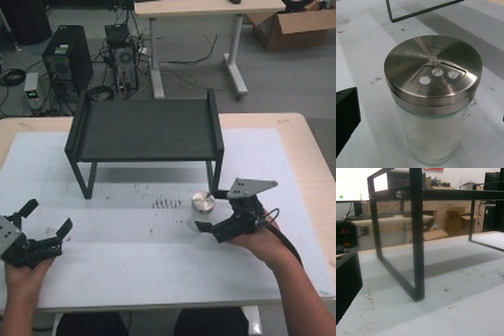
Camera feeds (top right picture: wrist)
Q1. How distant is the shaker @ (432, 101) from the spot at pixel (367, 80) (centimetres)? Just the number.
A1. 17.3

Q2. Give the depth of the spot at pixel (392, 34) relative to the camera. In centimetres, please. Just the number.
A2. 30.2

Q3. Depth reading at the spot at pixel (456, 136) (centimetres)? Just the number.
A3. 10.6

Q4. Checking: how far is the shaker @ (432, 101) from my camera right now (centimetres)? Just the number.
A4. 6.3

